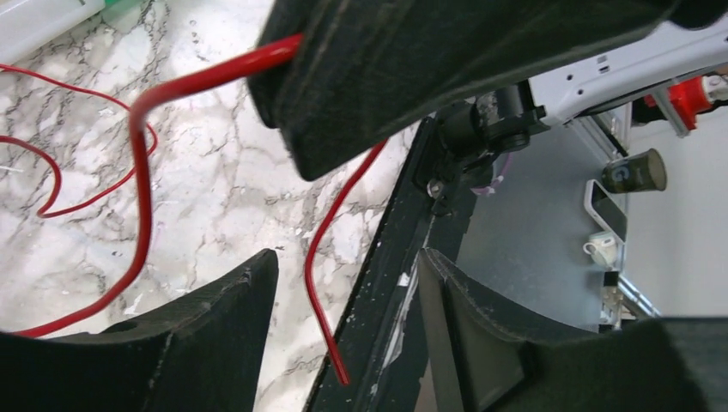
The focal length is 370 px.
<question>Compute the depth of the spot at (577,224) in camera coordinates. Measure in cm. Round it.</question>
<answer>70 cm</answer>
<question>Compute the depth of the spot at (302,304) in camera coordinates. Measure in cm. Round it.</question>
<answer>37 cm</answer>
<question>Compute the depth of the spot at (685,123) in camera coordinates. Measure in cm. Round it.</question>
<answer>117 cm</answer>
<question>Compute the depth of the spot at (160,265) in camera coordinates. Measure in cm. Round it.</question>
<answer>30 cm</answer>
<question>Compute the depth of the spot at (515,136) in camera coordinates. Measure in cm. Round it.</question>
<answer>42 cm</answer>
